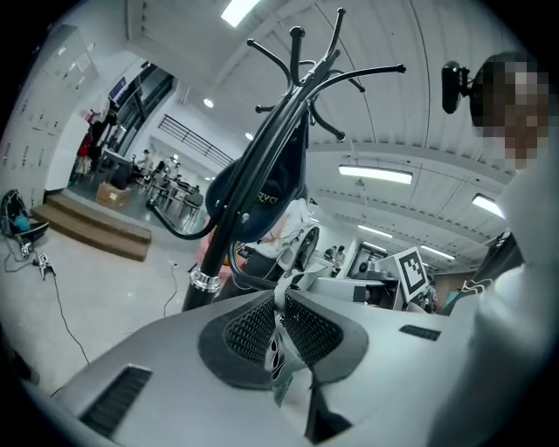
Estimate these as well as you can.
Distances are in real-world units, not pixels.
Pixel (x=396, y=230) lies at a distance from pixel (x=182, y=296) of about 564.5 centimeters.
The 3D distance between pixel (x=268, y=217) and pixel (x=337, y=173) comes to 305.0 centimeters.
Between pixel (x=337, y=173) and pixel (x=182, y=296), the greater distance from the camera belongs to pixel (x=337, y=173).
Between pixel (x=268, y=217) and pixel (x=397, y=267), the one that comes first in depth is pixel (x=397, y=267).
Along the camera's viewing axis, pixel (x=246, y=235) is 21.4 centimeters out.
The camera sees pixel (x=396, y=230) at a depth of 360.1 centimeters.
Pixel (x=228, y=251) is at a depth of 18.3 centimeters.
